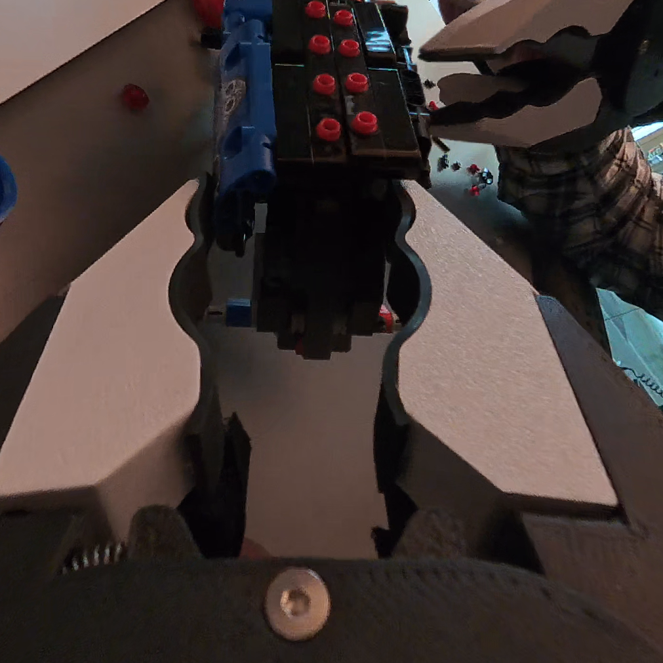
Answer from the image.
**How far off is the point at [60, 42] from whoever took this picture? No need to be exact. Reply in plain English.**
Roughly 17 centimetres from the viewpoint.

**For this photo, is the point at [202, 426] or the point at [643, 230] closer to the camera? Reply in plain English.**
The point at [202, 426] is nearer the lens.

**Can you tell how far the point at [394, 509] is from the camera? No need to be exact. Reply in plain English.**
23 centimetres from the camera.

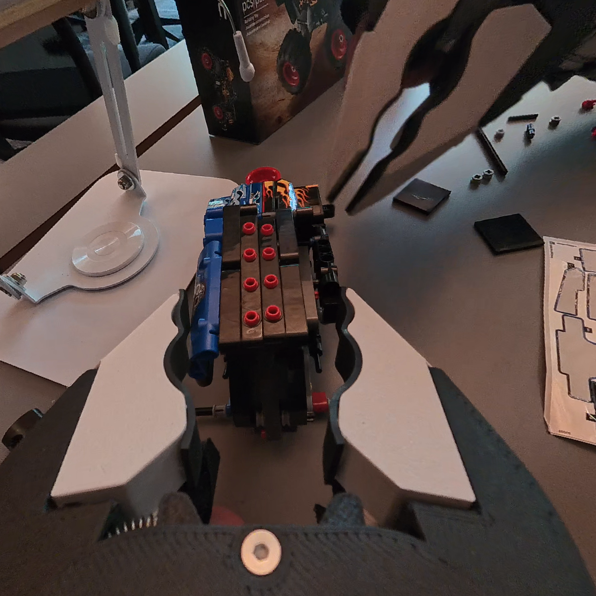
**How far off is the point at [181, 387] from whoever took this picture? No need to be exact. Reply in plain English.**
Roughly 8 centimetres from the viewpoint.

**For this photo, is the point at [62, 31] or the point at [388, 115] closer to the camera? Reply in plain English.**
The point at [388, 115] is nearer the lens.

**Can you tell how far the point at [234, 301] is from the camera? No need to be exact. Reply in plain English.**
12 centimetres from the camera.

